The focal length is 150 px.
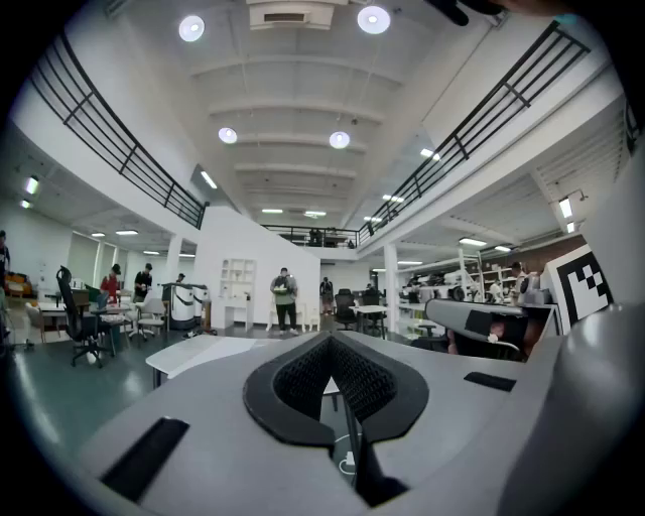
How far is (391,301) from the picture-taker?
11.501 feet

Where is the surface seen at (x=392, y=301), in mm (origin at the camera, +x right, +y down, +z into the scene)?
(1580, 1090, 3480)

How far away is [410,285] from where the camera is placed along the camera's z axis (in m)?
3.04

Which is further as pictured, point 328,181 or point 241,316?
point 328,181

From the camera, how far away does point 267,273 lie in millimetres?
3968

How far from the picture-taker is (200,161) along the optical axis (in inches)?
133.28

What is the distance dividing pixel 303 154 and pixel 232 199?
3.58 meters

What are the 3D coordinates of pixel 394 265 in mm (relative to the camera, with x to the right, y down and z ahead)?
(1708, 212, 3712)

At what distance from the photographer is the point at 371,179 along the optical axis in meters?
4.99

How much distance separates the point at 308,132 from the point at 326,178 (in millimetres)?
2283

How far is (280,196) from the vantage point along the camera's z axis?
7.28 metres

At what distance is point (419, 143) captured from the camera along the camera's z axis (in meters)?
4.12

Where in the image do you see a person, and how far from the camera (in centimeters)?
[285,299], 347.9 centimeters

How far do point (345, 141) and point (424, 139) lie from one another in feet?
10.31

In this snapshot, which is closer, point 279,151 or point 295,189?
point 279,151

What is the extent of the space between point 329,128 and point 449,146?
12.098ft

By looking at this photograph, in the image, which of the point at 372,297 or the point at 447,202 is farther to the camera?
the point at 372,297

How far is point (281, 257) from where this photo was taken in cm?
413.8
